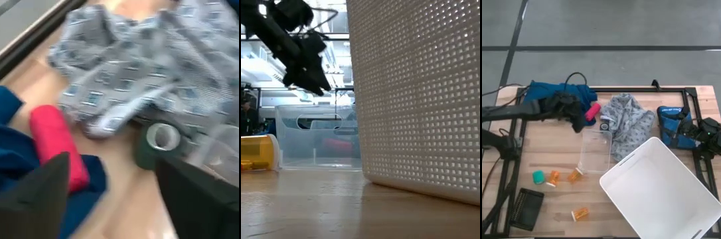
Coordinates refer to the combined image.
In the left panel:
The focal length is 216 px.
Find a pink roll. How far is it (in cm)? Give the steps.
Pixel: (56, 143)
Edge pixels: (38, 157), (73, 142)
Span in pixels = sqrt((73 - 38)^2 + (157 - 142)^2) = 38 px
Physical span: about 4.2 cm
Depth = focal length * physical span / span in pixels = 216 * 4.2 / 38 = 23.9 cm
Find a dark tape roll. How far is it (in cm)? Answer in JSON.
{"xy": [162, 139], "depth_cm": 23.3}
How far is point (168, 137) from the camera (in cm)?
23.3
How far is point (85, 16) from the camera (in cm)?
29.5
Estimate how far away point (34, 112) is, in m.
0.258
